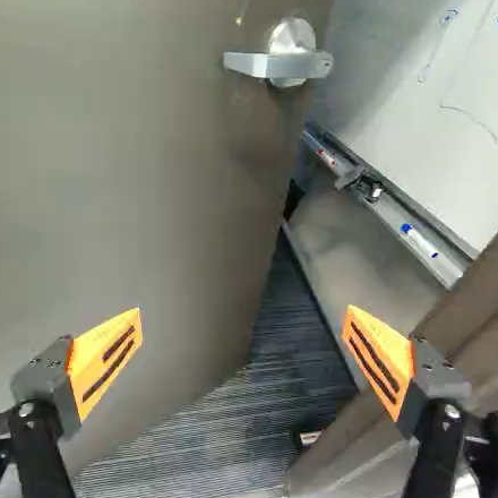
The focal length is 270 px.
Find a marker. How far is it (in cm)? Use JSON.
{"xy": [420, 241], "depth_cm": 65.0}
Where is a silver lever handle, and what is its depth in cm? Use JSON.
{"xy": [291, 60], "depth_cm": 32.4}
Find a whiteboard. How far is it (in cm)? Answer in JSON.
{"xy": [457, 88], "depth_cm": 58.0}
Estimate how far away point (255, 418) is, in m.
0.921
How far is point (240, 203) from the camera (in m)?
0.502
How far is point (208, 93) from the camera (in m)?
0.346
